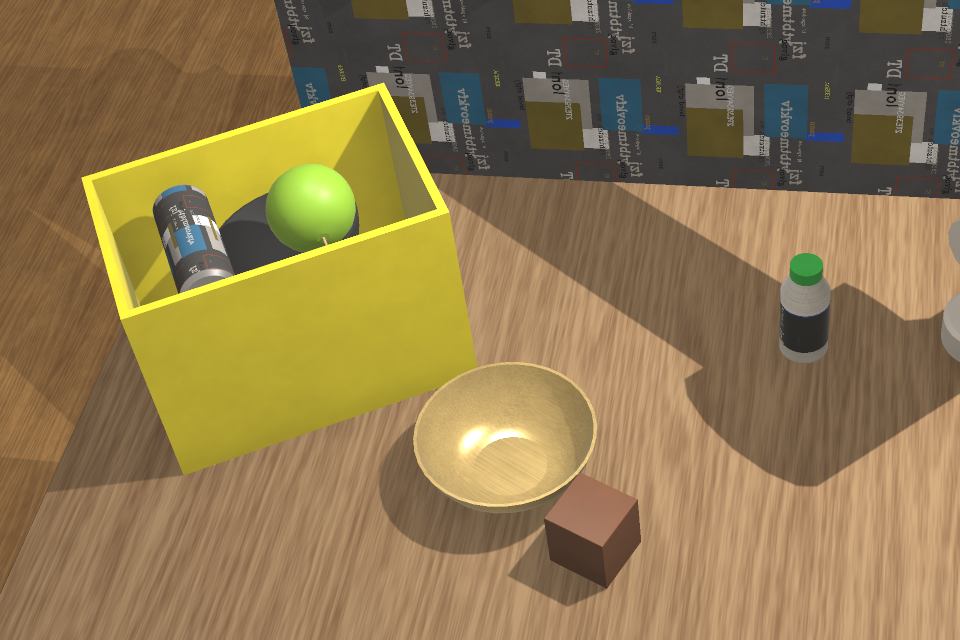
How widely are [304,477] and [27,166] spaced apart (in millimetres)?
1946

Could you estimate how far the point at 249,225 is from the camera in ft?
5.35

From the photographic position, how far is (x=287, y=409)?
5.200ft

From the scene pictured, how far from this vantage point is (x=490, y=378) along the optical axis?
62.20 inches

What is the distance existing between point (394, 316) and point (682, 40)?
2.322ft

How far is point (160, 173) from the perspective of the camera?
62.57 inches

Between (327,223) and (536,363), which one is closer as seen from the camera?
(327,223)

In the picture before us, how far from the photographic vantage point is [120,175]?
1.57 meters

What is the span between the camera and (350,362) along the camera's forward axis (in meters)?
1.57

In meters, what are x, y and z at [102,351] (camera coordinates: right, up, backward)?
(-0.665, -0.056, -2.955)

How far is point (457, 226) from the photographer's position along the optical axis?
5.861 feet

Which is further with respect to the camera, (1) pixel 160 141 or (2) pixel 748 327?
(1) pixel 160 141

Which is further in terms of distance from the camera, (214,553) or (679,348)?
(679,348)

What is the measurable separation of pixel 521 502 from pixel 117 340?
0.51m

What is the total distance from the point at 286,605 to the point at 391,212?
44.1cm

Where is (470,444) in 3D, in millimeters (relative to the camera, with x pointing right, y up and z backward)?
(-9, -117, -1575)

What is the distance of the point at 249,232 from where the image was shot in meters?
1.63
